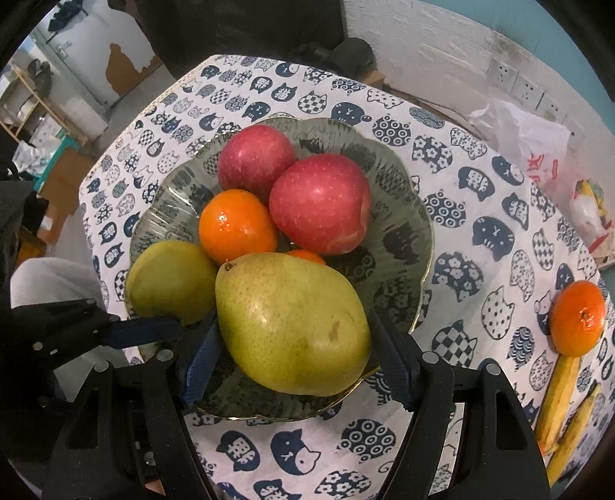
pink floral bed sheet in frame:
0
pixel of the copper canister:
copper canister not visible
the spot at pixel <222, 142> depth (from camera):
21.9 centimeters
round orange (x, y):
<237, 224>
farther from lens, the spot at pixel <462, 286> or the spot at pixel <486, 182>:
the spot at pixel <486, 182>
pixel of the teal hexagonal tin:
no teal hexagonal tin in view
